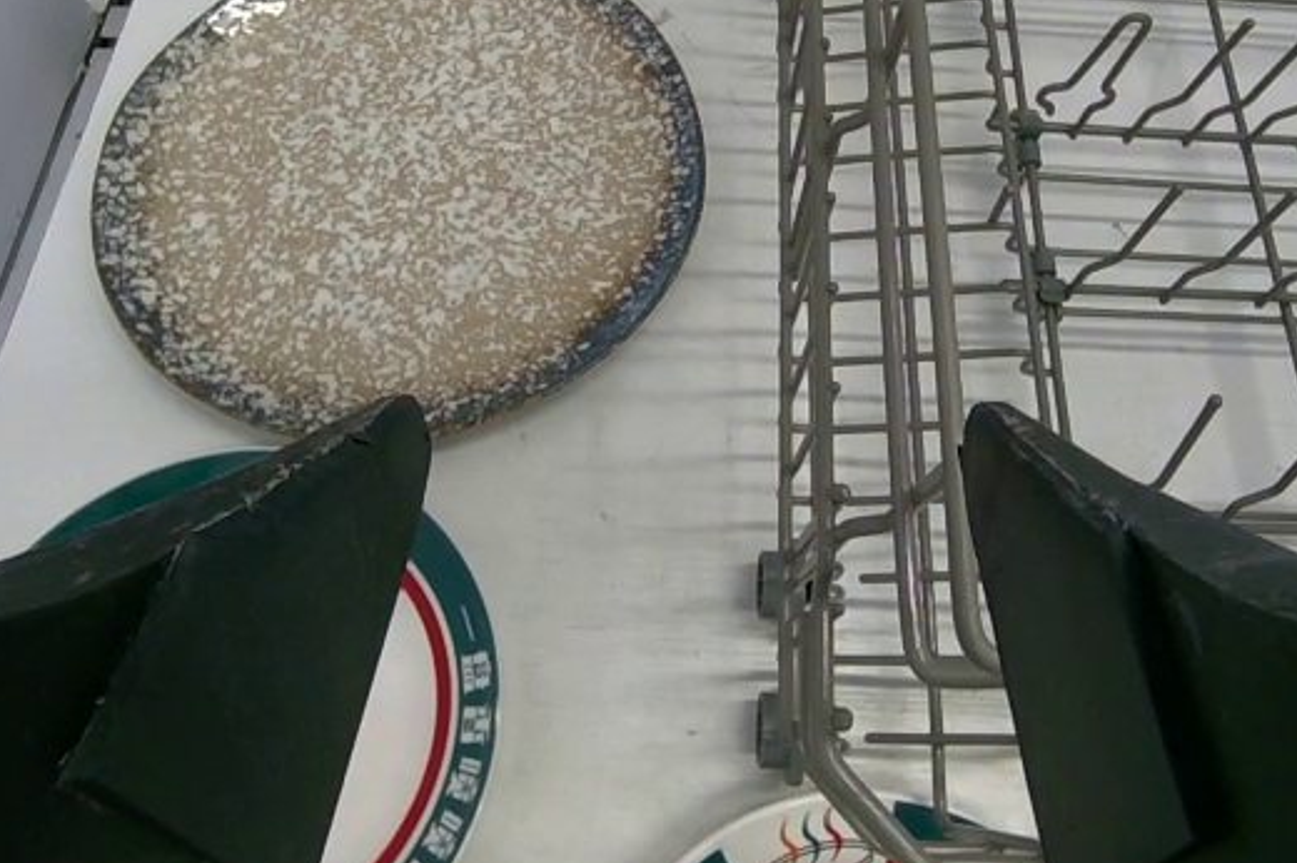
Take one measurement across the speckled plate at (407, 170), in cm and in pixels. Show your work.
Actual size: about 27.2 cm
Edges: (96, 184), (702, 184)
Apparent size = 702 - 96 = 606 px
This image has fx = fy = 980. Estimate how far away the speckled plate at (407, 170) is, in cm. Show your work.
Distance from the camera = focal length * actual size / apparent size = 980 * 27.2 / 606 = 44.0 cm
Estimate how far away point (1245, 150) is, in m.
0.486
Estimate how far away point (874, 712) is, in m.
0.370
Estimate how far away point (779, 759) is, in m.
0.353
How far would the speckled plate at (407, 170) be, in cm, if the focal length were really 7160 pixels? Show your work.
Distance from the camera = focal length * actual size / apparent size = 7160 * 27.2 / 606 = 321.4 cm
